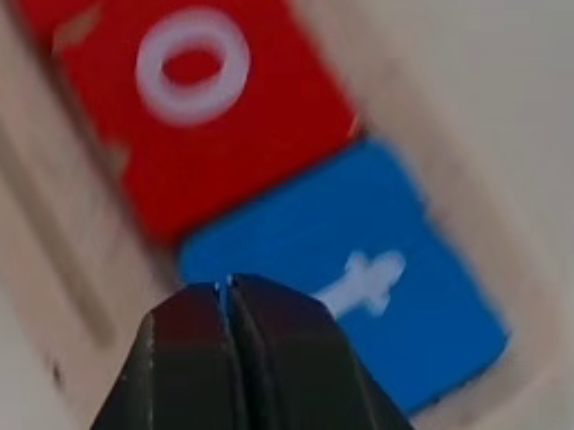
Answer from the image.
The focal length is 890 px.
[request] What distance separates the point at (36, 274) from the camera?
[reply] Estimated at 121 mm.
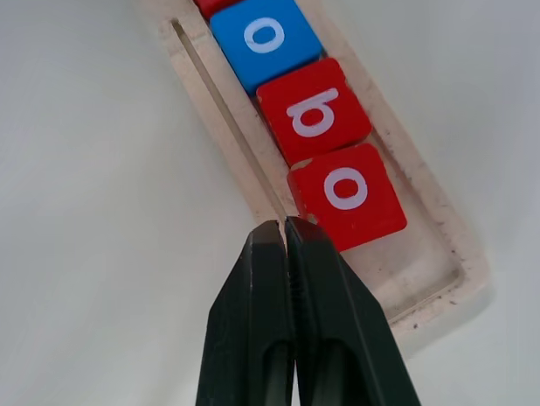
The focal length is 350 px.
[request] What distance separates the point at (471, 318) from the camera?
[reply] Estimated at 118 mm.
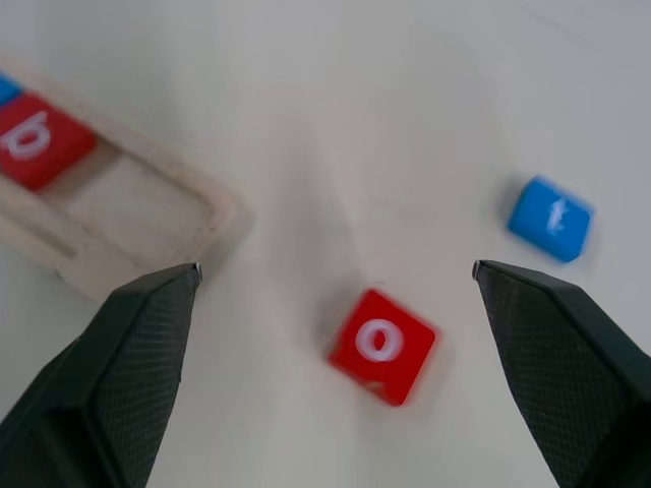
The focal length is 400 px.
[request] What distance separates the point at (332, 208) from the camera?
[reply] Estimated at 194 mm.
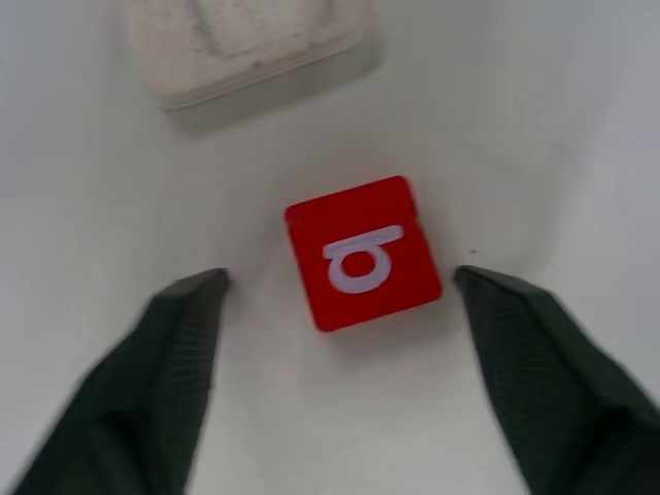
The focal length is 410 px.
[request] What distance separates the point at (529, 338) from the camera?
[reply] Estimated at 70 mm.
